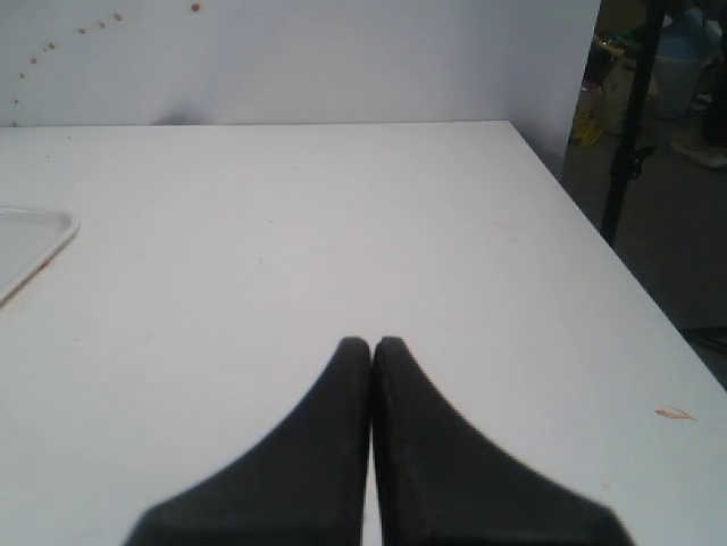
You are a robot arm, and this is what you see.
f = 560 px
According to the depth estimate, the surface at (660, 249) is 183.9 cm from the camera.
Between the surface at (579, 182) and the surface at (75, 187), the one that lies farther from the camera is the surface at (579, 182).
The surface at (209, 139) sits 69.3 cm from the camera.
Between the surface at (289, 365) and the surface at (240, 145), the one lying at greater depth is the surface at (240, 145).
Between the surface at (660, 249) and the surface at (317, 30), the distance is 157.3 cm.
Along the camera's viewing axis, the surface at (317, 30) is 67.2 cm out.
